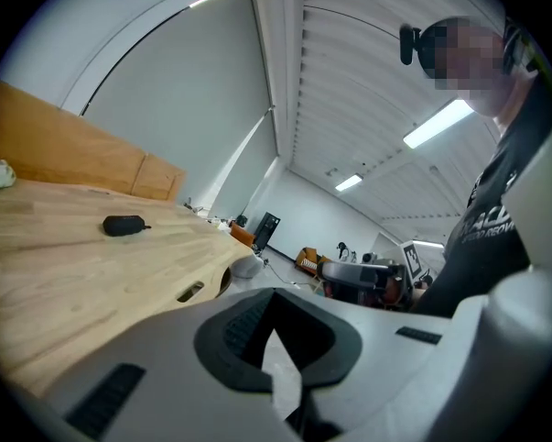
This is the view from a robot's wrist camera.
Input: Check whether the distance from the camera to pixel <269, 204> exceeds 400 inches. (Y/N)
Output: N
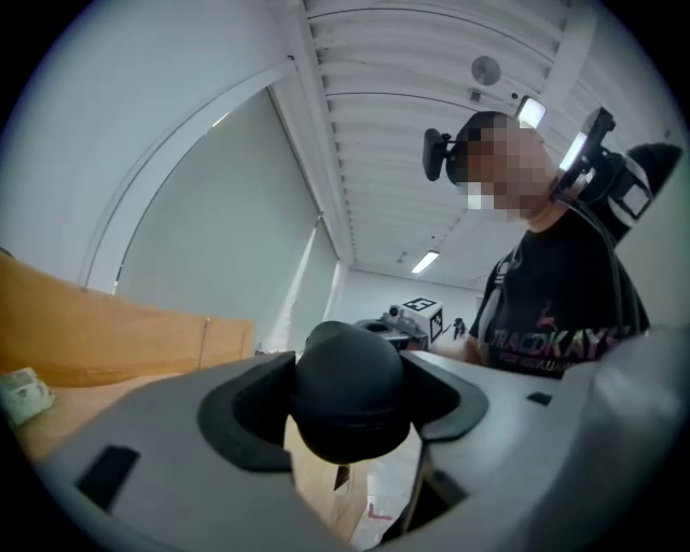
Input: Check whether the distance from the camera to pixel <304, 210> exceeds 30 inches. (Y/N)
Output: Y
